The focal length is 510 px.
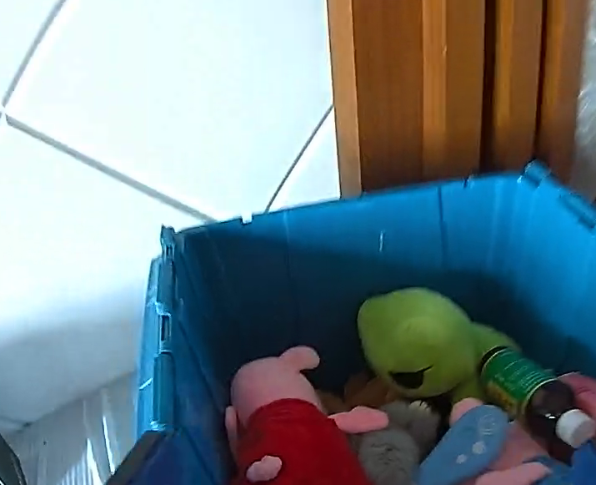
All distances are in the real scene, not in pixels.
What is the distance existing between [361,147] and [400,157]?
0.075 m

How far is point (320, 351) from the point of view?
0.552m

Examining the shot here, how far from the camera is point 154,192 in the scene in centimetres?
67.2

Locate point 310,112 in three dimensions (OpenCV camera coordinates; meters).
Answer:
(0.015, -0.193, 0.745)

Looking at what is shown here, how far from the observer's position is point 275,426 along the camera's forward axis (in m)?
0.363

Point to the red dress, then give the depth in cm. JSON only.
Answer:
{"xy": [292, 449], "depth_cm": 33.7}

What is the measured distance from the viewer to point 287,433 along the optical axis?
354 mm

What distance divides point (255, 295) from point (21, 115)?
35.9 centimetres

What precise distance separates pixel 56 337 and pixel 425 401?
1.684 ft

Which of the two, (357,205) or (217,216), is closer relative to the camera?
(357,205)

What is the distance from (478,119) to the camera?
0.709 meters

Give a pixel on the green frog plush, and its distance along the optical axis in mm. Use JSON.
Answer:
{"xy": [417, 336], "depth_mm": 442}

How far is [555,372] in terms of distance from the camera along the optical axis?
474 millimetres

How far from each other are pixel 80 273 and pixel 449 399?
49.6 centimetres

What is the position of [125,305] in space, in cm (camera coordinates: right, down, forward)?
(-25.1, 8.6, 70.9)

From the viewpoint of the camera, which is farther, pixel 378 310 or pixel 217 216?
pixel 217 216

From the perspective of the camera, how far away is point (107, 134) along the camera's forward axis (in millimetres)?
607

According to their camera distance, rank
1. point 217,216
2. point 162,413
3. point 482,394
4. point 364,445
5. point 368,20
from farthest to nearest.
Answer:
point 217,216 → point 368,20 → point 482,394 → point 364,445 → point 162,413

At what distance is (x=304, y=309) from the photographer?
530 mm
